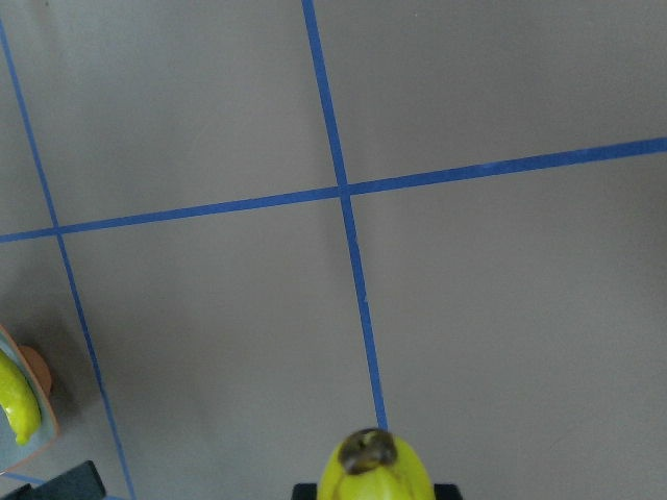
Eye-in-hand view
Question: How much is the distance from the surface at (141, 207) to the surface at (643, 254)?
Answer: around 48.0 cm

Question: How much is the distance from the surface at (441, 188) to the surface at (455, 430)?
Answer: around 22.3 cm

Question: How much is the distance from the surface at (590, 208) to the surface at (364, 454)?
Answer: around 29.9 cm

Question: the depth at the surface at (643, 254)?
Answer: around 34.5 cm

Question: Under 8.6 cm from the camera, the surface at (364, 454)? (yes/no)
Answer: no

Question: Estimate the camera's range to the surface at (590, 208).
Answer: around 35.2 cm

